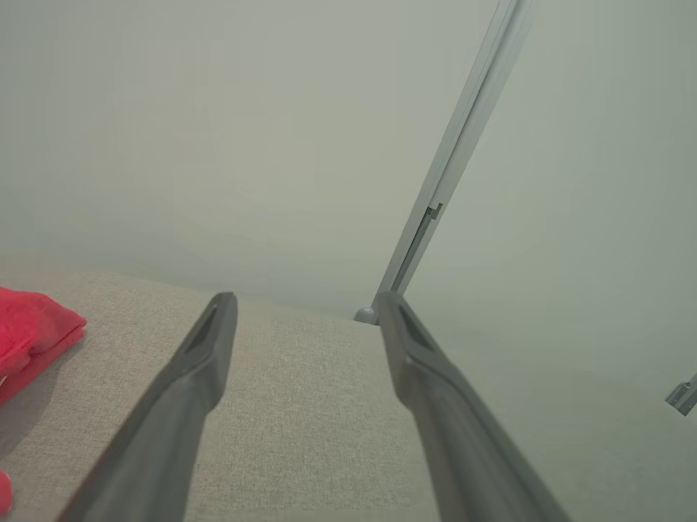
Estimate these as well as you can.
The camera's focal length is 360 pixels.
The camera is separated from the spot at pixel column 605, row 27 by 25.5 inches.
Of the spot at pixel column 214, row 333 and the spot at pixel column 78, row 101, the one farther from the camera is the spot at pixel column 78, row 101.
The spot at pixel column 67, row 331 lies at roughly 10.0 inches from the camera.
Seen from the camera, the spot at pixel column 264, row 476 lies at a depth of 9.2 inches.
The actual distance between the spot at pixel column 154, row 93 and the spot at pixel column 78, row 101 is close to 5.0 inches.
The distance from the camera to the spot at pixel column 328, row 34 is 22.8 inches.
